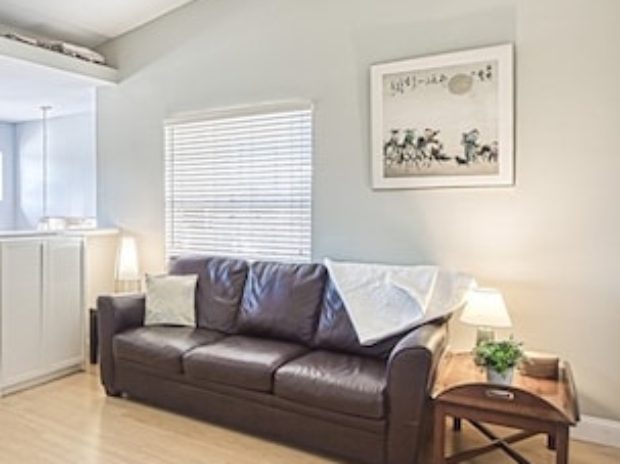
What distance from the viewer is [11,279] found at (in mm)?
3657

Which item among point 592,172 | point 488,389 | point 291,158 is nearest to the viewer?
point 488,389

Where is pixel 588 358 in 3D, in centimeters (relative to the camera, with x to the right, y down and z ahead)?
(145, 68, 362)

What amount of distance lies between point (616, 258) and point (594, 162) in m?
0.52

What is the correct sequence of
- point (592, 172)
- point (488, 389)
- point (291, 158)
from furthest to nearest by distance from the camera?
point (291, 158) → point (592, 172) → point (488, 389)

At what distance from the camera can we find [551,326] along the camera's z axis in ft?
12.0

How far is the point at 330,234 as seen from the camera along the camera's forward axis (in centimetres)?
412

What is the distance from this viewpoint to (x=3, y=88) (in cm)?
468

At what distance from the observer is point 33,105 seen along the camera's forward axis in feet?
18.3

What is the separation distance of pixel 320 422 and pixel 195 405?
80 cm

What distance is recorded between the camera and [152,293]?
13.0ft

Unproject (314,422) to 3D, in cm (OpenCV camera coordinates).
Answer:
(0, 97, 308)

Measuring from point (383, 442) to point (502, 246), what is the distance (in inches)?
55.5

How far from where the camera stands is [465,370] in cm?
317

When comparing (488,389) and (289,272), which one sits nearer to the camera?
(488,389)

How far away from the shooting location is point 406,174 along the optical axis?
387 cm

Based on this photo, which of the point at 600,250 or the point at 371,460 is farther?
the point at 600,250

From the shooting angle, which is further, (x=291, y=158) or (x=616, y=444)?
(x=291, y=158)

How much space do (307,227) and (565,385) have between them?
1.82m

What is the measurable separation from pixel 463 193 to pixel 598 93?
0.84 meters

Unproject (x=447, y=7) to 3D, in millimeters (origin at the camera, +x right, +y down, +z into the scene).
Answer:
(786, -1361, 3739)

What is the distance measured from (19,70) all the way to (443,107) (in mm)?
3027

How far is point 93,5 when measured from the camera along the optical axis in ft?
13.6
